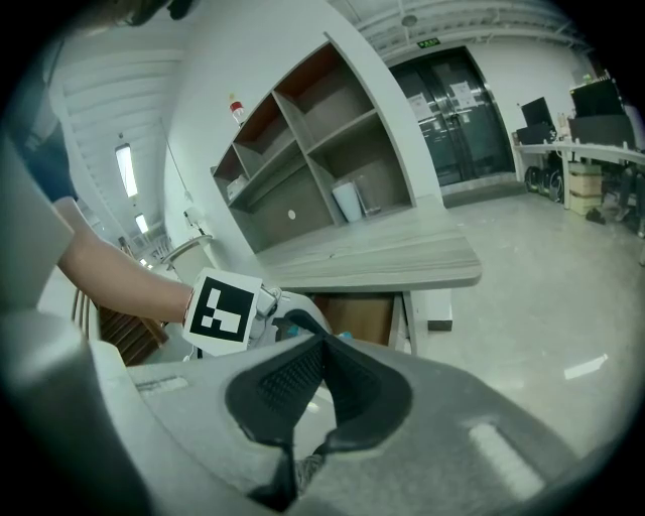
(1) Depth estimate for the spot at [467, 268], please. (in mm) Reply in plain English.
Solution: Seen from the camera, the spot at [467, 268] lies at a depth of 117 millimeters.
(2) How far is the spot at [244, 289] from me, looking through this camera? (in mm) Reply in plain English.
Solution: The spot at [244, 289] sits 141 millimeters from the camera.
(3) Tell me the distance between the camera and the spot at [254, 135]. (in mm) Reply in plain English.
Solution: Relative to the camera, the spot at [254, 135] sits at a depth of 564 millimeters.
